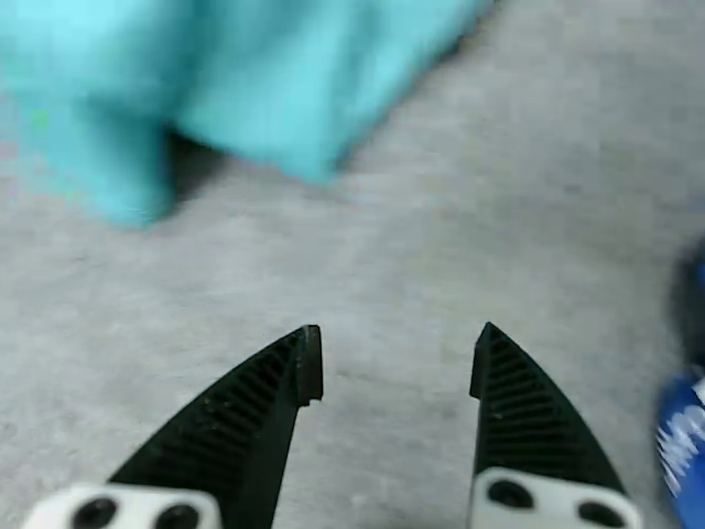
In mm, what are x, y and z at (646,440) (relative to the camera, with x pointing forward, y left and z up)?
(245, -150, -89)

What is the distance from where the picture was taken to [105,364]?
0.235 meters

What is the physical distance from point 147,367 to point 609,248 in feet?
0.702

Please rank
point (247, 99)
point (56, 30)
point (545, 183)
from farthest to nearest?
point (545, 183) > point (247, 99) > point (56, 30)

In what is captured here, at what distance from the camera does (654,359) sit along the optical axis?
0.232 meters

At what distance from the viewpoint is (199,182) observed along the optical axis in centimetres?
20.9

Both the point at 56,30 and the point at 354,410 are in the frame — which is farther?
the point at 354,410

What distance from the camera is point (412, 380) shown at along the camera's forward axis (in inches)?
9.27

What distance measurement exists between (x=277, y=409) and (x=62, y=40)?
121 millimetres

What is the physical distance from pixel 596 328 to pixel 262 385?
18.0 centimetres

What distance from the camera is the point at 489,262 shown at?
21.8cm

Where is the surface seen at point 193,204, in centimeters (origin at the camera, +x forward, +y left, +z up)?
(21.2, 6.1, 2.3)

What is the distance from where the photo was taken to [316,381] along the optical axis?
4.89 inches

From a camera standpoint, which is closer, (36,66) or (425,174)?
(36,66)

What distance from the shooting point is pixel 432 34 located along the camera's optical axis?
18.4 cm

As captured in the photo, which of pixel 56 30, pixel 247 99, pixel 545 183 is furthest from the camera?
pixel 545 183

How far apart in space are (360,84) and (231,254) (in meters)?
0.090

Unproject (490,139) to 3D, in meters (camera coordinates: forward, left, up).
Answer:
(0.203, -0.061, 0.048)

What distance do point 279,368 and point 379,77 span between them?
11.8 cm

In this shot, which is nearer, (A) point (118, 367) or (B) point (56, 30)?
(B) point (56, 30)

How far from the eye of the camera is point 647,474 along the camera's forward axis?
25.2 centimetres

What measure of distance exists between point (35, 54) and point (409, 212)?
141 millimetres

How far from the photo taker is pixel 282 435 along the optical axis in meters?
0.106
